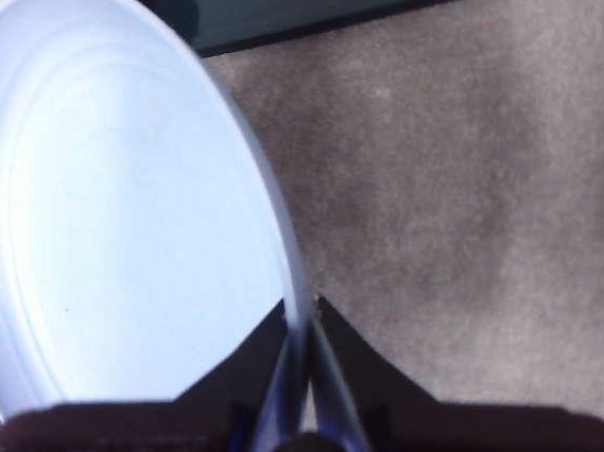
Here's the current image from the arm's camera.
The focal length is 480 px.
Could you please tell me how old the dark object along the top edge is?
I'm sorry, but I can't tell its age from a photo.

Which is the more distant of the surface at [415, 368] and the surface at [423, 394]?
the surface at [415, 368]

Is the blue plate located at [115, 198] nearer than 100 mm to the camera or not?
no

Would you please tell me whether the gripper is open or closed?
It appears to be closed.

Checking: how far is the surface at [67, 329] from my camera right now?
224 mm

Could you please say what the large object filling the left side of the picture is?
A pale bluish-white plate.

